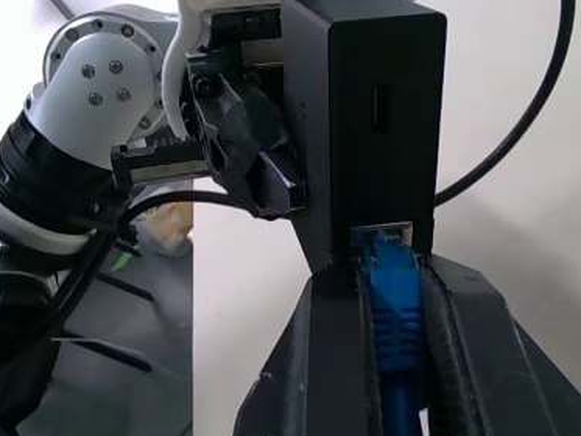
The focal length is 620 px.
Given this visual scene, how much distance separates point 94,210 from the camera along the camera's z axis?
0.292 meters

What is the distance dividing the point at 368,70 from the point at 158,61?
0.183m

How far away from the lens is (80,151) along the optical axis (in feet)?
0.883

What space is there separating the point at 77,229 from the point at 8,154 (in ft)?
0.148

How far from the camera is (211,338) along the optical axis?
389 millimetres

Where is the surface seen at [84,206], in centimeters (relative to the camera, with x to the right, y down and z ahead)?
(-9.5, -0.5, 28.8)

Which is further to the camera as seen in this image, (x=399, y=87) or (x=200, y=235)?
(x=200, y=235)

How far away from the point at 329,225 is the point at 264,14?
9.5 cm

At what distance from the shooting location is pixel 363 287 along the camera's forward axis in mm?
84

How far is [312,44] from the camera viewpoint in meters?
0.101

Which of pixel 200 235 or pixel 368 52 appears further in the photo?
pixel 200 235

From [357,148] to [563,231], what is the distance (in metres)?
0.216

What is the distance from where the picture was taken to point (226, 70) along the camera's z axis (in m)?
0.174

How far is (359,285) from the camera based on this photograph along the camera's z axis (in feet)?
0.274

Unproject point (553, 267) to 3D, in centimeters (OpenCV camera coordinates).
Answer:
(11.8, 2.2, 26.9)

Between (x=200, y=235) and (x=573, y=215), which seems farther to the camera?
(x=200, y=235)

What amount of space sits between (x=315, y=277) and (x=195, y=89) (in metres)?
0.101

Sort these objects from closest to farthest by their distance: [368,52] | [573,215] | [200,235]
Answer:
[368,52] < [573,215] < [200,235]

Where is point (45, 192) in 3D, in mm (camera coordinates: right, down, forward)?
(-108, -11, 277)

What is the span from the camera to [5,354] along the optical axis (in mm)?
293

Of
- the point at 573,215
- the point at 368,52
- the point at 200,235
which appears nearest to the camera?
the point at 368,52

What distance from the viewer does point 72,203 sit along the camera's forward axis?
284 mm

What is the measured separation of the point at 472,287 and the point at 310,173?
0.043m
